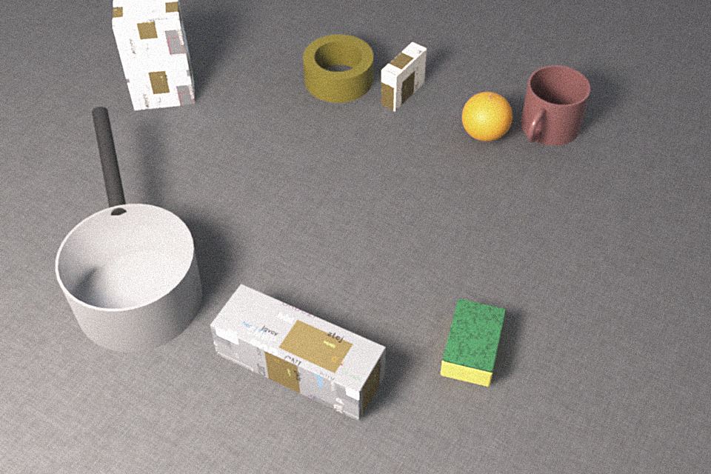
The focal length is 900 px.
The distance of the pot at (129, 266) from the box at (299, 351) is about thirty-one centimetres.
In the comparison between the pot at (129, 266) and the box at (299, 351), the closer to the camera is the box.
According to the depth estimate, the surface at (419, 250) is one hundred twenty-four centimetres from the camera.
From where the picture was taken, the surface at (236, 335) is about one hundred seven centimetres away.
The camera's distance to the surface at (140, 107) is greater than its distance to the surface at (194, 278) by twenty-nine centimetres.
